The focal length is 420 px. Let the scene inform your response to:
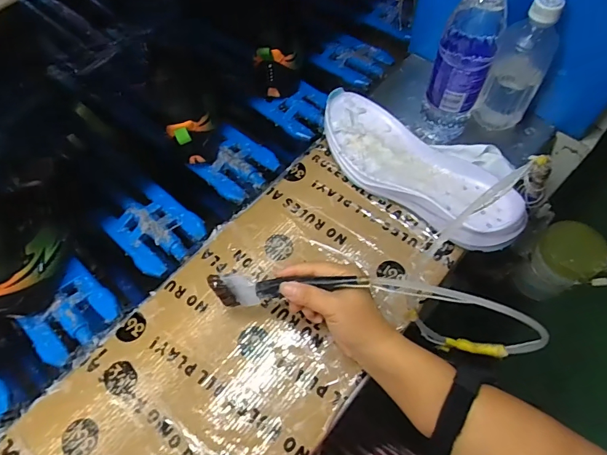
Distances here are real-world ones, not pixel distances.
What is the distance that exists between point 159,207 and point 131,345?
19.2 cm

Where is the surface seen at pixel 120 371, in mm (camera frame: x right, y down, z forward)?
(-188, 146, 448)

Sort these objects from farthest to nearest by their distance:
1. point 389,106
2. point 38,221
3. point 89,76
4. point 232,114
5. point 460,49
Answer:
point 232,114 > point 89,76 > point 389,106 > point 38,221 > point 460,49

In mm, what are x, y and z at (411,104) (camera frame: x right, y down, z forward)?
(156, -179, 597)

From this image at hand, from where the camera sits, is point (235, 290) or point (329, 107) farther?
point (329, 107)

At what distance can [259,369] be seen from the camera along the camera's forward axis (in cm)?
44.3

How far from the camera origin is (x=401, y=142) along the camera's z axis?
0.540 m

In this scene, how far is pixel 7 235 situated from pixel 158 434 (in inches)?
10.50

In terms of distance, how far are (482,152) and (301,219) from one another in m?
0.242

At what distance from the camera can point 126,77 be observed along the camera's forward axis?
29.56 inches

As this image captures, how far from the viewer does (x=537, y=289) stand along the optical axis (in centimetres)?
61.8

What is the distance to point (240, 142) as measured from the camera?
24.62 inches

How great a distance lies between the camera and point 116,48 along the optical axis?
0.742 metres

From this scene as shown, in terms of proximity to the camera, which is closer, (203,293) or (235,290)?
(235,290)

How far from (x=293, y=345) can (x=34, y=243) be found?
31.8cm

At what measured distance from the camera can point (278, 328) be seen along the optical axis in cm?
45.9

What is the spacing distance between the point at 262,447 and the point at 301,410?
1.87 inches

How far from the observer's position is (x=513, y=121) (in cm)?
56.8

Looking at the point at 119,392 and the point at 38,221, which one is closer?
the point at 119,392

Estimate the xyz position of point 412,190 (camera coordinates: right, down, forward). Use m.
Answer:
(0.129, -0.044, 0.491)

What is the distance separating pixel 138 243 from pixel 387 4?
592 mm

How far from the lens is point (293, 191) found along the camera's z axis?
0.535 meters

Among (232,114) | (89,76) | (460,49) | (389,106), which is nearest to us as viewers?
(460,49)
